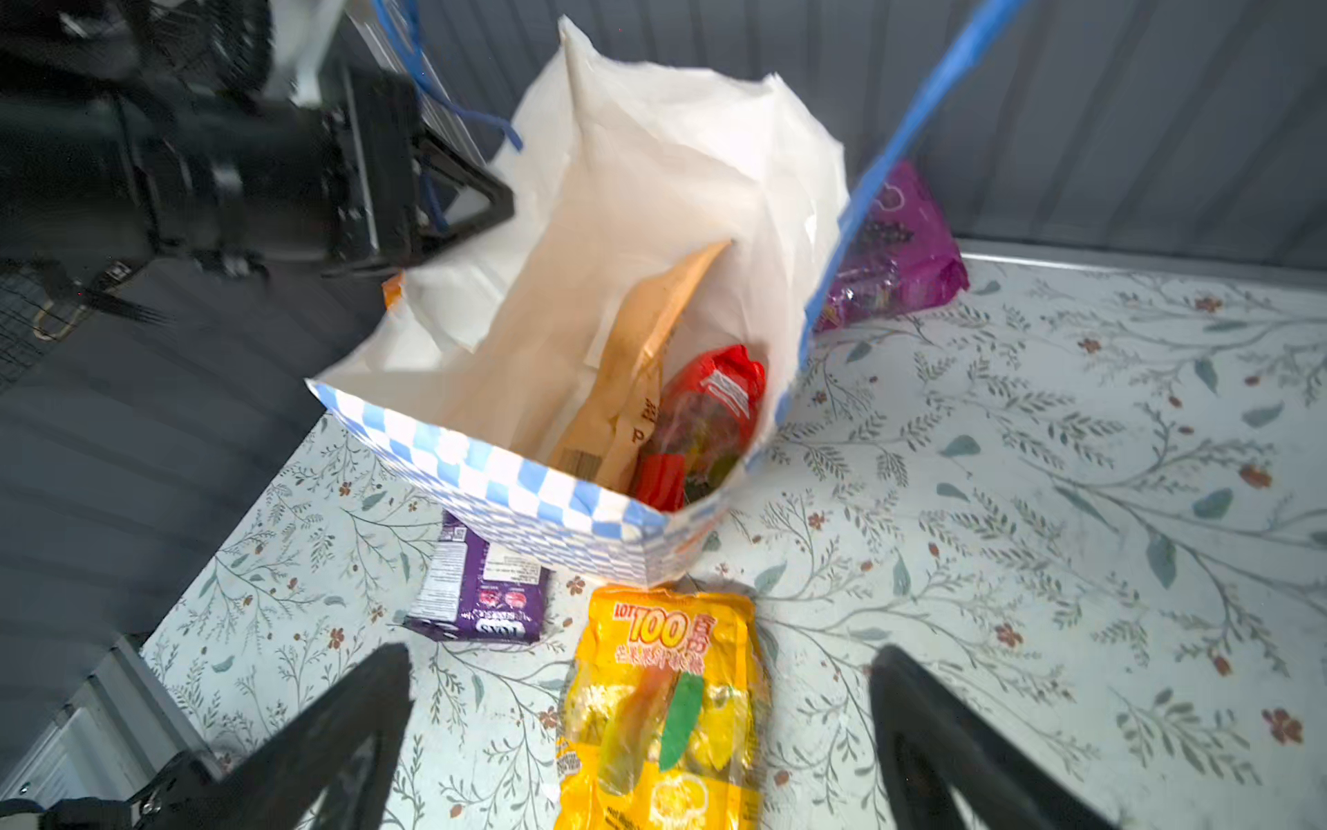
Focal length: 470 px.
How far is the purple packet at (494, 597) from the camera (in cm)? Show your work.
Actual size ≈ 11.4 cm
Endpoints: (427, 571), (543, 617)
Apparent size = √((543 - 427)² + (617 - 571)²) = 125 px
Depth = focal length · actual size / apparent size = 470 · 11.4 / 125 = 42.9 cm
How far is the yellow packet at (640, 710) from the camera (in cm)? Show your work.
Actual size ≈ 14.0 cm
Endpoints: (563, 707), (764, 716)
Apparent size = √((764 - 563)² + (716 - 707)²) = 201 px
Depth = focal length · actual size / apparent size = 470 · 14.0 / 201 = 32.7 cm
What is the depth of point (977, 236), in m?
0.503
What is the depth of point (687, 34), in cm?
47.3
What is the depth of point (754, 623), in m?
0.353
